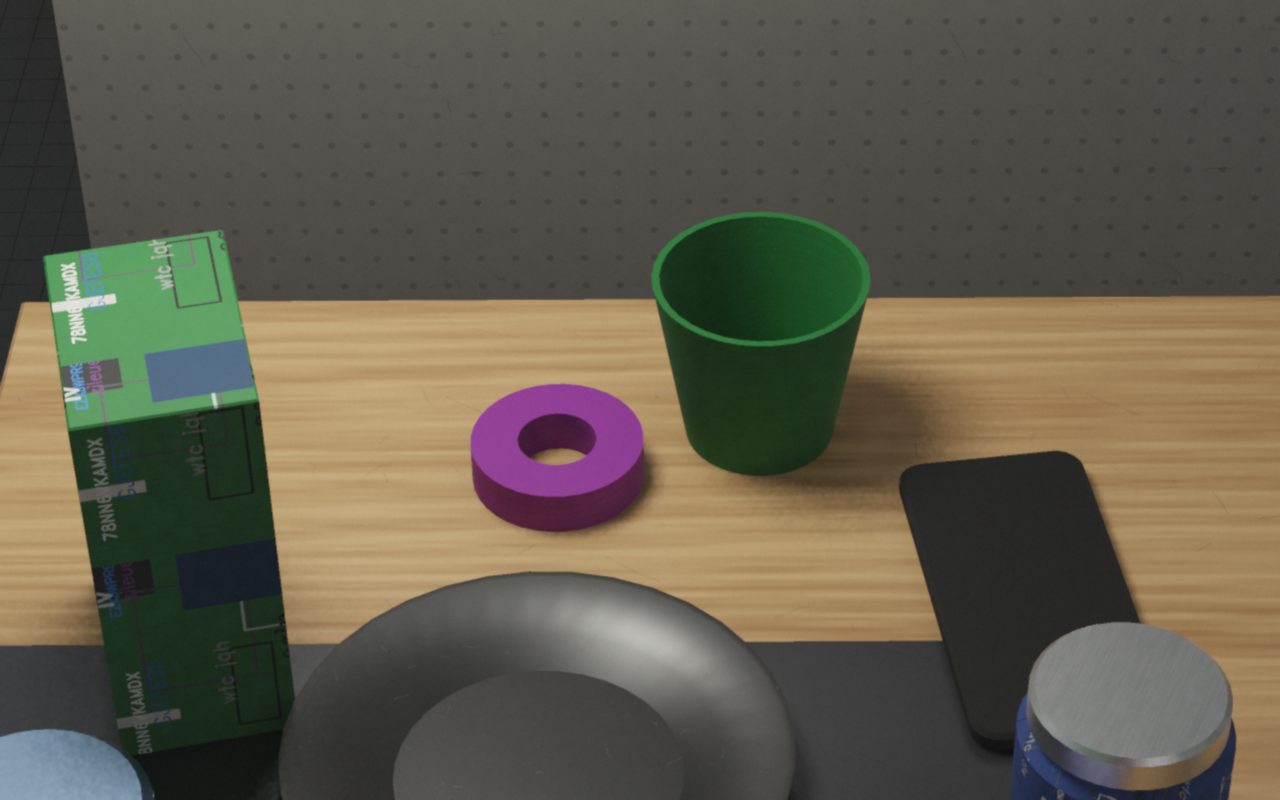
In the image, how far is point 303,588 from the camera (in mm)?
1265

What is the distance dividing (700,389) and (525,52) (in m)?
0.32

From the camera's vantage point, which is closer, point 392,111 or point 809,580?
point 809,580

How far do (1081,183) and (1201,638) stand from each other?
409mm

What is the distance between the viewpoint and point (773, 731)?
1.18m

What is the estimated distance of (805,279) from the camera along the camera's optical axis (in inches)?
52.15

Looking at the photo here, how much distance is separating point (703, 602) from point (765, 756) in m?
0.10

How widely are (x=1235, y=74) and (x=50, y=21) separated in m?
1.85

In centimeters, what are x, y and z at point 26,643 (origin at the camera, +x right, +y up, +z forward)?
(-23.8, -9.4, 124.4)

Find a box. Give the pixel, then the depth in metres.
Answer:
[172,489], 1.118 metres

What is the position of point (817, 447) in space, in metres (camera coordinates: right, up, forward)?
(0.073, -0.019, 1.314)

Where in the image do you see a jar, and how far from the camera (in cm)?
[1124,719], 106.3 cm

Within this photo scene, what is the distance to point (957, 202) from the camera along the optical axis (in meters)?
1.60

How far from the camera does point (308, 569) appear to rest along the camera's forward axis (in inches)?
50.14

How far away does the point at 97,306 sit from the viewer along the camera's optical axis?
3.751 ft

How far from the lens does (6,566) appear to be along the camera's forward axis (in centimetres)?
127.8

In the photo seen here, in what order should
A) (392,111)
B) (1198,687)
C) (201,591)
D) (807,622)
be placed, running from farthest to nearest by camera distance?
(392,111)
(807,622)
(201,591)
(1198,687)

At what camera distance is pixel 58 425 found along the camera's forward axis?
1344mm

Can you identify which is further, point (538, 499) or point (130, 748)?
point (538, 499)
